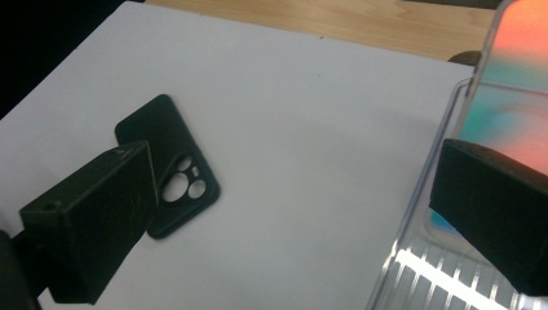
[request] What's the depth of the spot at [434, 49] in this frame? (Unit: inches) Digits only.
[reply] 11.5
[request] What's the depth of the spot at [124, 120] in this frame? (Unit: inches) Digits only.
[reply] 13.1
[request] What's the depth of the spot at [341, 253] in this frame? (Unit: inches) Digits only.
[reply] 8.0
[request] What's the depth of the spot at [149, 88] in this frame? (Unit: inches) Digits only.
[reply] 14.3
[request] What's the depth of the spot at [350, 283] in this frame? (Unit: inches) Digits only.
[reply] 7.6
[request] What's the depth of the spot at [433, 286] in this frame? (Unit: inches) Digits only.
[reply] 7.0
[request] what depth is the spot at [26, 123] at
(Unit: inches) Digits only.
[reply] 16.1
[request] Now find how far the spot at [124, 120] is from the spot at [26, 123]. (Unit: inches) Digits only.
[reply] 7.9
